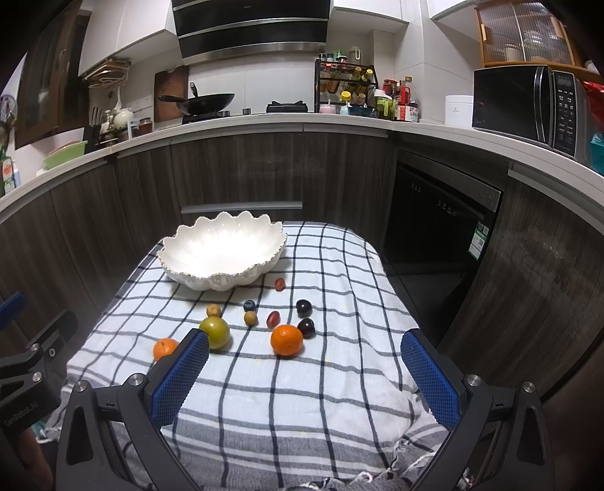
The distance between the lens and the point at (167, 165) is 85.1 centimetres.
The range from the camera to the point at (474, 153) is 39.5 centimetres.
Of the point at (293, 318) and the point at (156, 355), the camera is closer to the point at (156, 355).
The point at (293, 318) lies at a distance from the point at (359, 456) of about 23.9 centimetres.
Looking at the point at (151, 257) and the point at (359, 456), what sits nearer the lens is the point at (359, 456).
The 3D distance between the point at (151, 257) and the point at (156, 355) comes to 34.1 centimetres.
